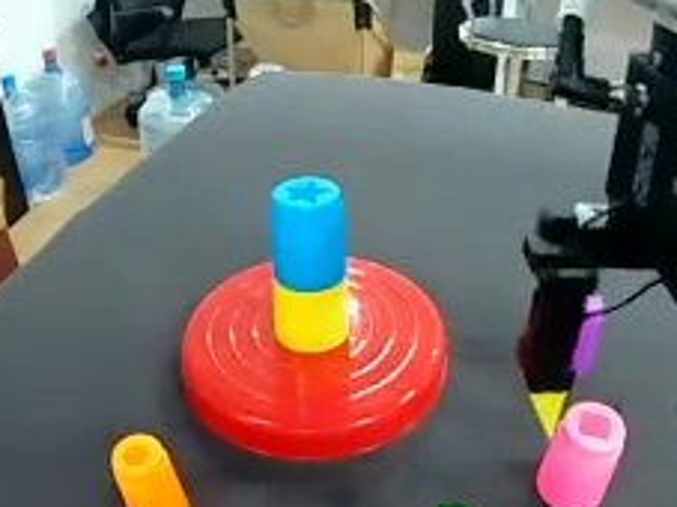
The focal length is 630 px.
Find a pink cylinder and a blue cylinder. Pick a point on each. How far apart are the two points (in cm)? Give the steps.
Pink cylinder: at (589, 442), depth: about 30.6 cm
Blue cylinder: at (311, 207), depth: about 33.1 cm
Difference across the image: about 18.9 cm
Depth difference = 33.1 - 30.6 = 2.5 cm
Total distance = sqrt(difference across the image^2 + depth difference^2) = sqrt(18.9^2 + 2.5^2) = 19.1 cm
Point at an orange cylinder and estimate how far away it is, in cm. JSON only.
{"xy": [138, 460], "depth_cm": 29.8}
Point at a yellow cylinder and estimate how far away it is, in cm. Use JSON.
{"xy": [311, 317], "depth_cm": 37.7}
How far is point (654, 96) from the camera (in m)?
0.17
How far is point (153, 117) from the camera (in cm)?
215.4
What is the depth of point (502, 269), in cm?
51.6
